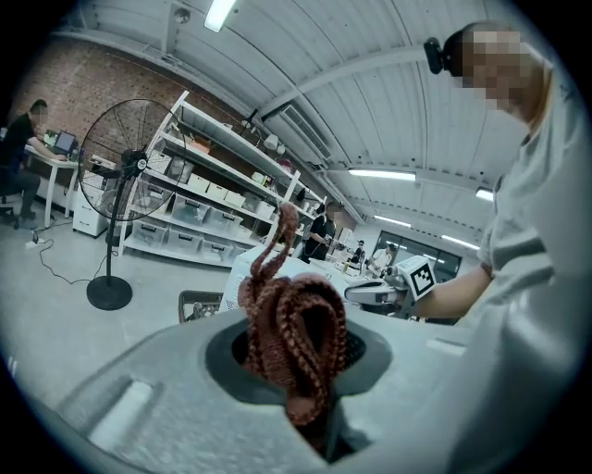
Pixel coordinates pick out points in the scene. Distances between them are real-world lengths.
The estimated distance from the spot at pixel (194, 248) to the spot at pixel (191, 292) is 4.8 feet.
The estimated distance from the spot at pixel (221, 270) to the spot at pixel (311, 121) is 9.2 feet.
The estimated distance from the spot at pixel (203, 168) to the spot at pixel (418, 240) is 21.4 feet.
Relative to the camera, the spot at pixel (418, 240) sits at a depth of 13.8 feet.
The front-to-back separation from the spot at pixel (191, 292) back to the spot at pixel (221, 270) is 4.7 feet.
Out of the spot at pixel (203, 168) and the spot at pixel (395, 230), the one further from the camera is the spot at pixel (395, 230).
